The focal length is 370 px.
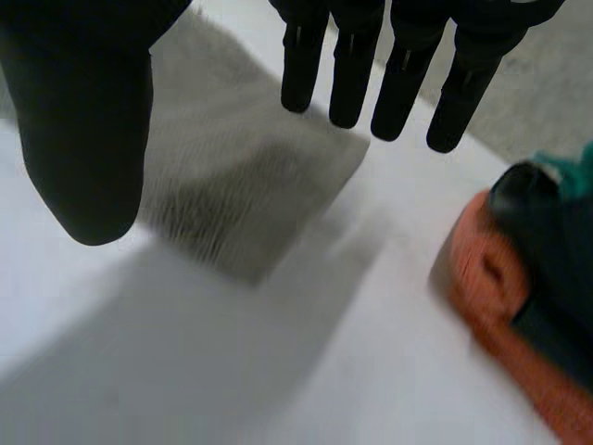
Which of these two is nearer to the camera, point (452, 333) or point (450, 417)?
point (450, 417)

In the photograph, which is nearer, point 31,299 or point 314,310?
point 31,299

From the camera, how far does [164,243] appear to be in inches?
6.26

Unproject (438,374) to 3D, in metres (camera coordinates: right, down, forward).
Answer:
(0.074, 0.078, 0.184)

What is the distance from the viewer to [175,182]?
0.18m

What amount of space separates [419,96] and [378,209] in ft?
1.23

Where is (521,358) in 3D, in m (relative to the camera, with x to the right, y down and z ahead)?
(0.122, 0.074, 0.193)

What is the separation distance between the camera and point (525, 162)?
1.000 ft

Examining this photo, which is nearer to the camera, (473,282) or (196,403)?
(196,403)

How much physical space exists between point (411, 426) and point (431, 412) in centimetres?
1.6

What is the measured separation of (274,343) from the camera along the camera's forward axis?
5.97 inches

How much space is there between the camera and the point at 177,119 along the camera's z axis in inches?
8.71

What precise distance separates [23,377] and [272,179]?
146 mm

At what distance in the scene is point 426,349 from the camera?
0.629ft

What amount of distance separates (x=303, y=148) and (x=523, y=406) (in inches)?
7.89

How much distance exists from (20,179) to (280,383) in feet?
0.44

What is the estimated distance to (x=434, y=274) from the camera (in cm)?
24.1

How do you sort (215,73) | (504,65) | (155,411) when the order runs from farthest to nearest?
(504,65)
(215,73)
(155,411)

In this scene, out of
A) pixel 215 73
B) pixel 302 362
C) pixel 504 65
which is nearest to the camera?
pixel 302 362

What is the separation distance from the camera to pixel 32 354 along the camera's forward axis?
110 millimetres

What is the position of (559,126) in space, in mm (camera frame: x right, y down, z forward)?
(369, -129, 502)

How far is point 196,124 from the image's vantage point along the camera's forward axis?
8.80 inches

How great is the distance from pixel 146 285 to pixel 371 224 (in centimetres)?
15.2
